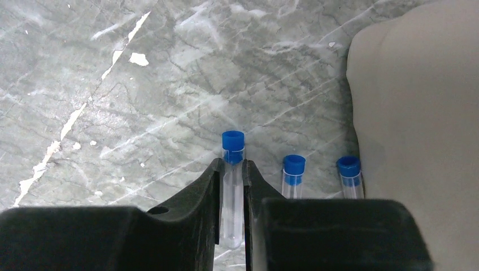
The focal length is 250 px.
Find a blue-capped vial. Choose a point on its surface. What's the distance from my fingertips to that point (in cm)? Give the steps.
Where the fingertips would meet: pixel (234, 165), depth ≈ 14.9 cm
Blue-capped vial: pixel (293, 161), depth ≈ 15.5 cm
Forward = object depth - fingertip depth = 15.5 - 14.9 = 0.6 cm
Right of the fingertips ≈ 3.7 cm
Down from the fingertips ≈ -0.2 cm
Distance = sqrt(forward^2 + right^2 + down^2) = sqrt(0.6^2 + 3.7^2 + (-0.2)^2) = 3.8 cm
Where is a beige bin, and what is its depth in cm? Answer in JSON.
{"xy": [413, 60], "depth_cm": 8.6}
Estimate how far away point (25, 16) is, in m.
0.111
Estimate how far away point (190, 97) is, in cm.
13.6
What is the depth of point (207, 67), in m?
0.132
